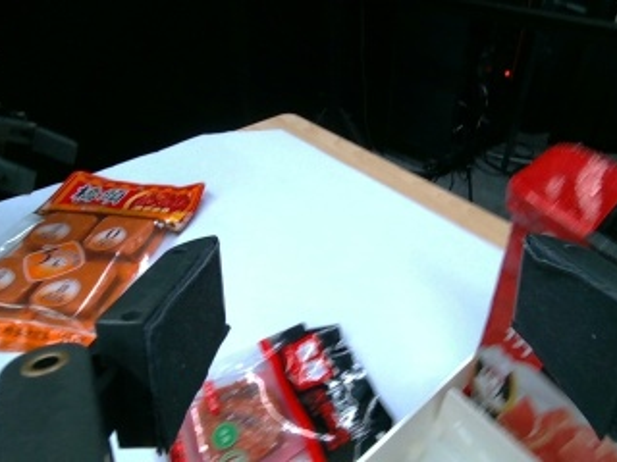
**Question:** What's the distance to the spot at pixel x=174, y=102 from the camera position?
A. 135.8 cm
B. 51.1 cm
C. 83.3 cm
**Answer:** A

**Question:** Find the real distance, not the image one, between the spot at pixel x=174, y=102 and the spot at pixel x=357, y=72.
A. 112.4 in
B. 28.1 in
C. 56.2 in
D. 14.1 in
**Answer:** B

